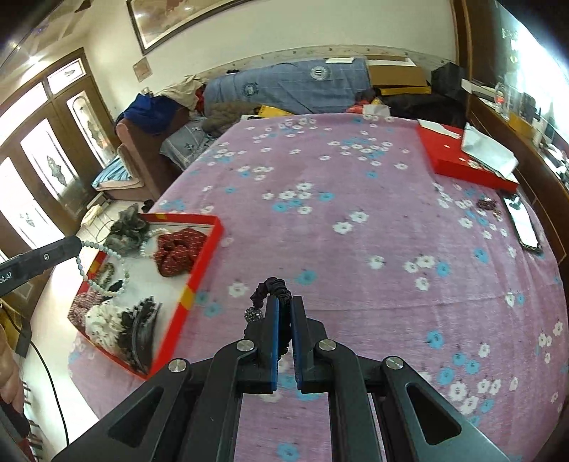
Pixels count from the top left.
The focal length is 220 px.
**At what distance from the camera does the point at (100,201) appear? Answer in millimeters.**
2225

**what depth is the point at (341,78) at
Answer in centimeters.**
114.5

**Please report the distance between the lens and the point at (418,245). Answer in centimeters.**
26.2

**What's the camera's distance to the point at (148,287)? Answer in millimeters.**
296

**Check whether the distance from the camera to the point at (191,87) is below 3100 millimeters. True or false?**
true

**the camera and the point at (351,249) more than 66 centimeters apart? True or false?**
false

